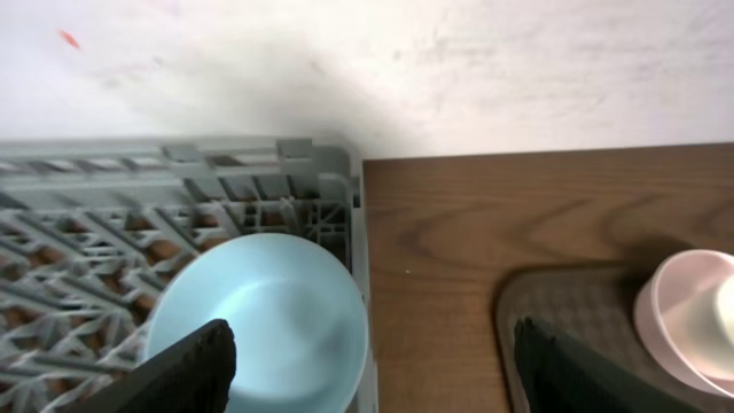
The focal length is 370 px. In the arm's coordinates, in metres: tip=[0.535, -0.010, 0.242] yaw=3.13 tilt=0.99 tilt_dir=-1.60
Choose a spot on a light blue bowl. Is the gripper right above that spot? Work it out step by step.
Light blue bowl: pixel (268, 282)
Going straight down, the gripper lands at: (359, 388)
Gap right in the picture ~ -0.062 m
Gap up in the picture ~ 0.063 m
Picture right, in the arm's axes = (cos(yaw), sin(yaw)) = (cos(3.13), sin(3.13)) = (-1.000, 0.012)
Picture up, in the arm's axes = (-sin(yaw), cos(yaw)) = (-0.012, -1.000)
Move = gap right * picture right + gap up * picture up = -0.062 * (-1.000, 0.012) + 0.063 * (-0.012, -1.000) = (0.061, -0.064) m
Target = tip + move = (0.535, -0.010) + (0.061, -0.064) = (0.596, -0.074) m
Length of the move = sqrt(0.061**2 + (-0.064)**2) = 0.088 m
Lined up (within 0.02 m)? 0.088 >= 0.02, so no
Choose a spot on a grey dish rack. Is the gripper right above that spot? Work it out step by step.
Grey dish rack: pixel (120, 207)
Going straight down, the gripper lands at: (359, 388)
Gap right in the picture ~ -0.238 m
Gap up in the picture ~ 0.162 m
Picture right, in the arm's axes = (cos(yaw), sin(yaw)) = (cos(3.13), sin(3.13)) = (-1.000, 0.012)
Picture up, in the arm's axes = (-sin(yaw), cos(yaw)) = (-0.012, -1.000)
Move = gap right * picture right + gap up * picture up = -0.238 * (-1.000, 0.012) + 0.162 * (-0.012, -1.000) = (0.236, -0.165) m
Target = tip + move = (0.535, -0.010) + (0.236, -0.165) = (0.771, -0.175) m
Length of the move = sqrt(0.236**2 + (-0.165)**2) = 0.288 m
Lined up (within 0.02 m)? 0.288 >= 0.02, so no
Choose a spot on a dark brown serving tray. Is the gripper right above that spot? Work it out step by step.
Dark brown serving tray: pixel (579, 298)
Going straight down, the gripper lands at: (359, 388)
Gap right in the picture ~ 0.202 m
Gap up in the picture ~ 0.084 m
Picture right, in the arm's axes = (cos(yaw), sin(yaw)) = (cos(3.13), sin(3.13)) = (-1.000, 0.012)
Picture up, in the arm's axes = (-sin(yaw), cos(yaw)) = (-0.012, -1.000)
Move = gap right * picture right + gap up * picture up = 0.202 * (-1.000, 0.012) + 0.084 * (-0.012, -1.000) = (-0.203, -0.082) m
Target = tip + move = (0.535, -0.010) + (-0.203, -0.082) = (0.332, -0.092) m
Length of the move = sqrt((-0.203)**2 + (-0.082)**2) = 0.219 m
Lined up (within 0.02 m)? 0.219 >= 0.02, so no
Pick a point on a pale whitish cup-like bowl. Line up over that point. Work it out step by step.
Pale whitish cup-like bowl: pixel (696, 269)
Going straight down, the gripper lands at: (359, 388)
Gap right in the picture ~ 0.288 m
Gap up in the picture ~ 0.100 m
Picture right, in the arm's axes = (cos(yaw), sin(yaw)) = (cos(3.13), sin(3.13)) = (-1.000, 0.012)
Picture up, in the arm's axes = (-sin(yaw), cos(yaw)) = (-0.012, -1.000)
Move = gap right * picture right + gap up * picture up = 0.288 * (-1.000, 0.012) + 0.100 * (-0.012, -1.000) = (-0.289, -0.097) m
Target = tip + move = (0.535, -0.010) + (-0.289, -0.097) = (0.246, -0.107) m
Length of the move = sqrt((-0.289)**2 + (-0.097)**2) = 0.305 m
Lined up before the move (within 0.02 m)? 0.305 >= 0.02, so no
